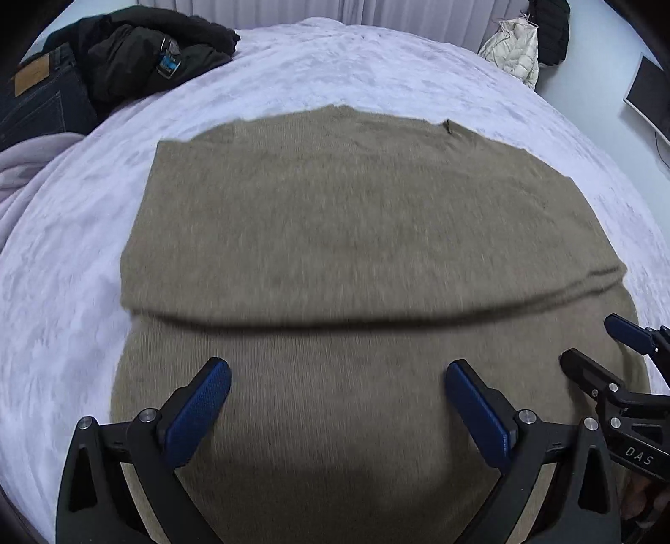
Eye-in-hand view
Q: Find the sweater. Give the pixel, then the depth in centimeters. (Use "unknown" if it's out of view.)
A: (344, 234), 13.9 centimeters
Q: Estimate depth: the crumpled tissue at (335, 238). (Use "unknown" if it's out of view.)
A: unknown
